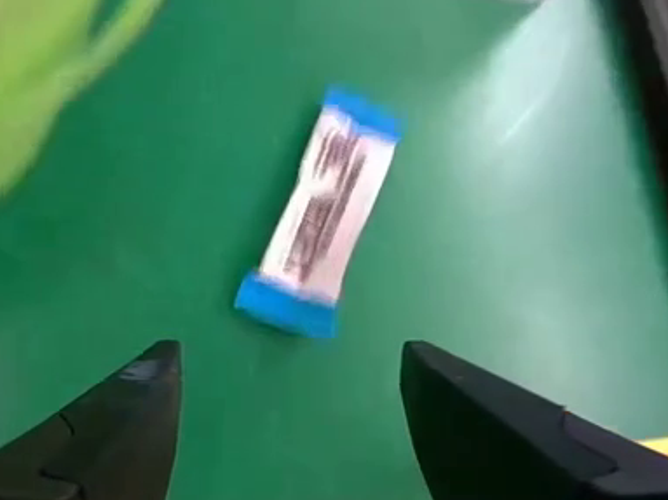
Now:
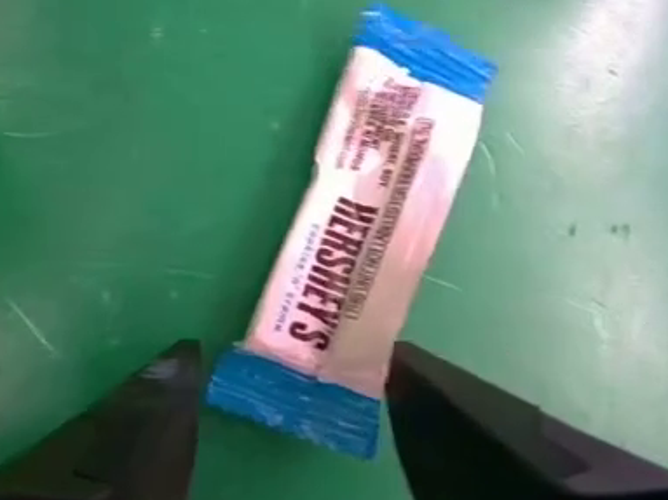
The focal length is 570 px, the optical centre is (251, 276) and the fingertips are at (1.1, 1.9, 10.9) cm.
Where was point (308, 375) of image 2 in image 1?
[294, 295]
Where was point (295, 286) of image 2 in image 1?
[287, 243]
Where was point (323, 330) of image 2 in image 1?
[304, 268]
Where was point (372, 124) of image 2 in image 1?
[331, 155]
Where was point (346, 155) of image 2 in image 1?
[316, 172]
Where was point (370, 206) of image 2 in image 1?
[333, 200]
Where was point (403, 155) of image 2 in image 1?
[348, 174]
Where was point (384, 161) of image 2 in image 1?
[337, 176]
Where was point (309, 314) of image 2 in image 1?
[294, 260]
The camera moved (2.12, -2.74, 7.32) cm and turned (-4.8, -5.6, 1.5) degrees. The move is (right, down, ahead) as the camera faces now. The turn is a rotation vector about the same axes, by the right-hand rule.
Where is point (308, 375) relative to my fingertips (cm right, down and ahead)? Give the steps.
In image 1: (294, 295)
Lens distortion: small
Without the rotation = (294, 295) rotated by (4.8, 5.6, -1.5) degrees = (351, 245)
Shift in y = 245 - 375 = -130 px
Pixels from centre = 245 - 276 = -31 px
Depth = (focal length * move down - pixels from centre * move ahead) / shift = (570 * (-2.74) - (-31) * 7.32) / (-130) = (-1561.8 - (-226.92)) / (-130) = -1334.88 / (-130) = 10.3 cm
Right of the camera = (x - centre x) * depth / focal length = (308 - 251) * 10.3 / 570 = 1.0 cm
Down from the camera = (y - centre y) * depth / focal length = (375 - 276) * 10.3 / 570 = 1.8 cm
From the fingertips = (right, down, depth) - fingertips = (1.0, 1.8, 10.3) - (1.1, 1.9, 10.9) = (-0.1, -0.1, -0.6) cm
If I closed now, would that point be between the fingertips? yes
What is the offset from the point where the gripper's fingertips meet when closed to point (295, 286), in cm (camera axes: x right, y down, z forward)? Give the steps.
In image 1: (287, 243)
Lens distortion: small
Without the rotation = (287, 243) rotated by (4.8, 5.6, -1.5) degrees = (343, 192)
Shift in y = 192 - 286 = -94 px
Pixels from centre = 192 - 276 = -84 px
Depth = (focal length * move down - pixels from centre * move ahead) / shift = (570 * (-2.74) - (-84) * 7.32) / (-94) = (-1561.8 - (-614.88)) / (-94) = -946.92 / (-94) = 10.1 cm
Right of the camera = (x - centre x) * depth / focal length = (295 - 251) * 10.1 / 570 = 0.8 cm
Down from the camera = (y - centre y) * depth / focal length = (286 - 276) * 10.1 / 570 = 0.2 cm
From the fingertips = (right, down, depth) - fingertips = (0.8, 0.2, 10.1) - (1.1, 1.9, 10.9) = (-0.3, -1.7, -0.8) cm
If I closed now, would that point be between the fingertips? no
